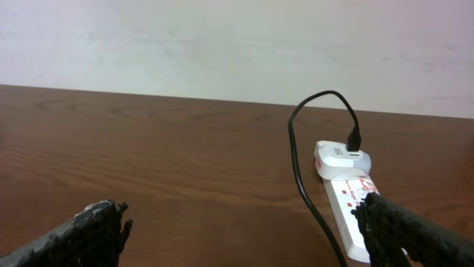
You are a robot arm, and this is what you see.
- How much space is there between your fingertips and the white adapter? I need it in cm. Just the number.
= 26.6
